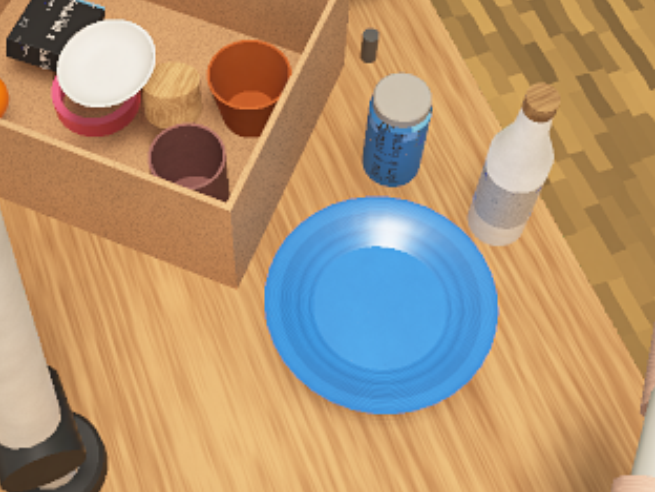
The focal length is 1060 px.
Q: What's the camera depth reading for the bowl near (106, 64)? Reply in plain English.
A: Looks like 104.4 cm.
Q: Give me the depth of the jar near (397, 129). Reply in plain English.
A: It's roughly 103.1 cm from the lens.
Q: Can you estimate how far the jar near (397, 129) is from the bowl near (106, 64)? Reply in plain English.
A: Best guess: 29.7 cm.
Q: Taking pixel (523, 169) as the reference, how far behind it is pixel (341, 171) in depth? Reply in plain English.
A: Something like 16.5 cm.
Q: Find the distance between the plate near (381, 305) and the camera. Reply in plain English.
A: Around 107.0 cm.
Q: So how far away from us is pixel (89, 116) in this picture? Reply in plain English.
A: It's roughly 115.5 cm from the lens.
Q: At what distance from the camera does pixel (34, 148) appear? Reply in plain English.
A: Around 96.7 cm.
Q: i need the depth for pixel (435, 270)
Reply in plain English.
A: It's about 108.8 cm away.
